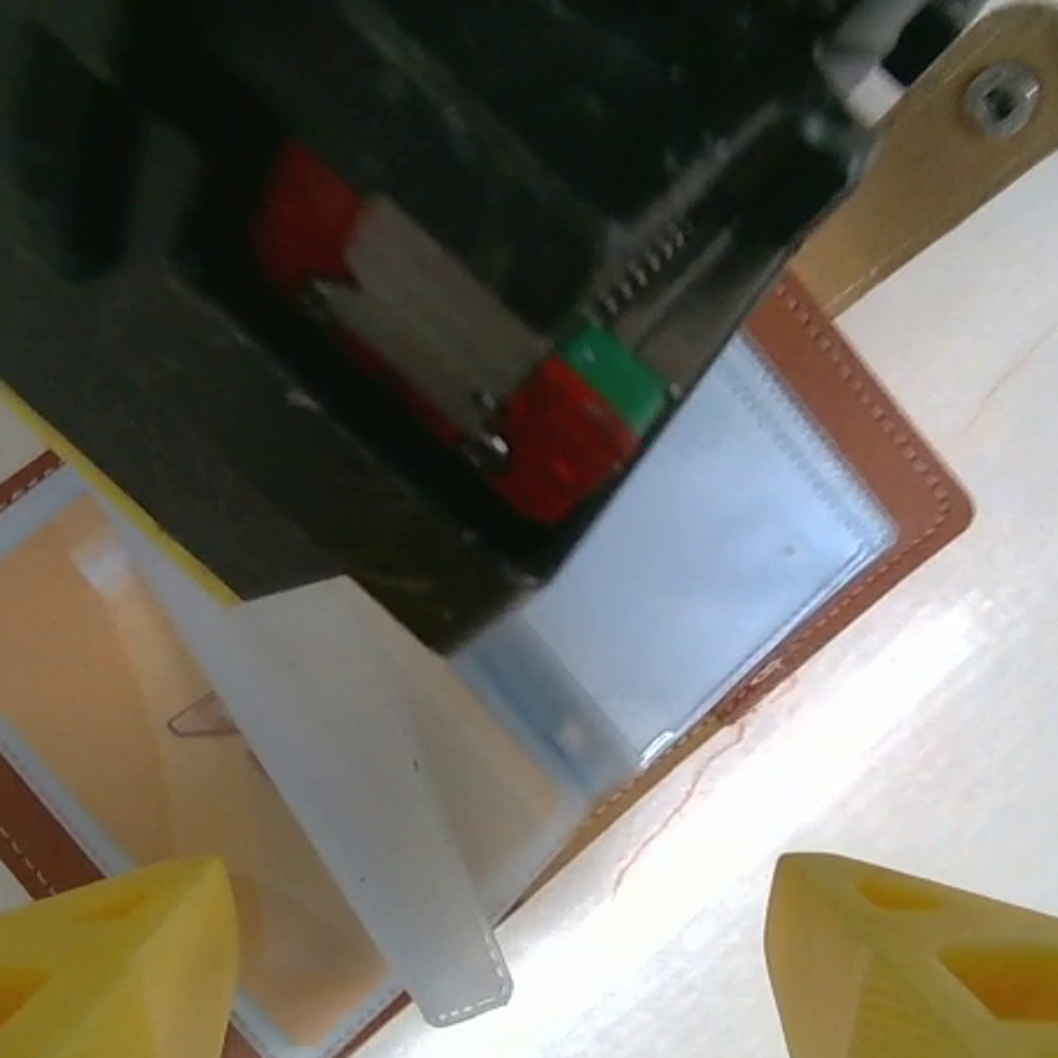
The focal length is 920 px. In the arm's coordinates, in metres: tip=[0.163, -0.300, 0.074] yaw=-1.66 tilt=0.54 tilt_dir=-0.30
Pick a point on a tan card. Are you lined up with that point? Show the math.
Tan card: at (66, 655)
Spot straight below the gripper: (464, 815)
Offset right in the picture: about -0.062 m
Offset up in the picture: about 0.026 m
Picture right, in the arm's axes = (cos(yaw), sin(yaw)) = (cos(-1.66), sin(-1.66)) = (-0.089, -0.996)
Picture up, in the arm's axes = (-sin(yaw), cos(yaw)) = (0.996, -0.089)
Move = offset right * picture right + offset up * picture up = -0.062 * (-0.089, -0.996) + 0.026 * (0.996, -0.089) = (0.031, 0.059) m
New position = tip + move = (0.163, -0.300) + (0.031, 0.059) = (0.194, -0.241) m
Distance to move = sqrt(0.031^2 + 0.059^2) = 0.067 m
Lined up (within 0.02 m)? 0.067 >= 0.02, so no
